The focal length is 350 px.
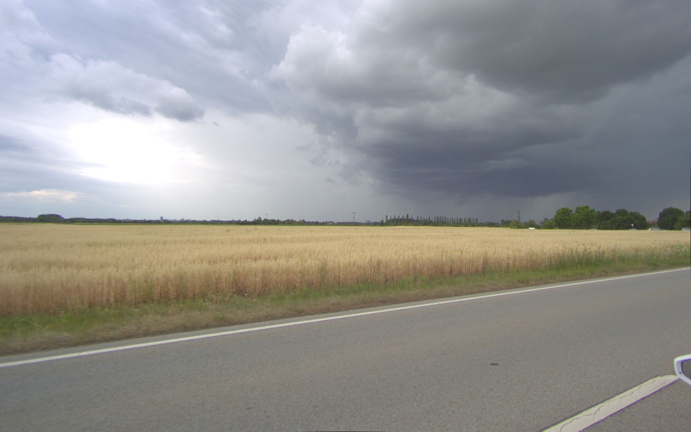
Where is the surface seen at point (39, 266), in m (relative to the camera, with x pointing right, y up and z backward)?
(-5.95, -0.89, -6.82)

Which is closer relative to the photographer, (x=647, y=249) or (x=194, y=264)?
(x=194, y=264)

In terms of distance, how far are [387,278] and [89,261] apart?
666cm

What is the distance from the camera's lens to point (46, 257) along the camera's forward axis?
7.14 meters

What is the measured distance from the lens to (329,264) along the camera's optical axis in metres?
8.47

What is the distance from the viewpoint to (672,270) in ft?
39.9

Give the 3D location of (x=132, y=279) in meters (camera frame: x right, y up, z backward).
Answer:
(-3.94, -1.08, -6.48)

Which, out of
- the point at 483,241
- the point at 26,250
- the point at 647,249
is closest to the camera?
the point at 26,250

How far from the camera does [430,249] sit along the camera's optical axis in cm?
1127

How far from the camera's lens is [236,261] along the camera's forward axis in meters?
8.45

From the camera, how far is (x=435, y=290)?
7.82 m

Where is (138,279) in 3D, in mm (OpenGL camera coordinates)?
(-3824, -1070, -6455)

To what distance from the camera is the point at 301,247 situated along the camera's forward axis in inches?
396

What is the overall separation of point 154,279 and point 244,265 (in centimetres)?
165

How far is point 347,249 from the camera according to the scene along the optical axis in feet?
34.6

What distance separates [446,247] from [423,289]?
11.3 ft

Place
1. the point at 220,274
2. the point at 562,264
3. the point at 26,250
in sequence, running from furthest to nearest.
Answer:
the point at 562,264, the point at 26,250, the point at 220,274

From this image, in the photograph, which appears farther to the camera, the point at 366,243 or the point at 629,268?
the point at 629,268

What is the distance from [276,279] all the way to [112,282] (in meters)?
3.00

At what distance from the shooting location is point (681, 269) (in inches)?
488

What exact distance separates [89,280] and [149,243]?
5390mm

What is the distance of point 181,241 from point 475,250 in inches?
378

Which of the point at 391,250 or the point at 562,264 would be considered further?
the point at 562,264
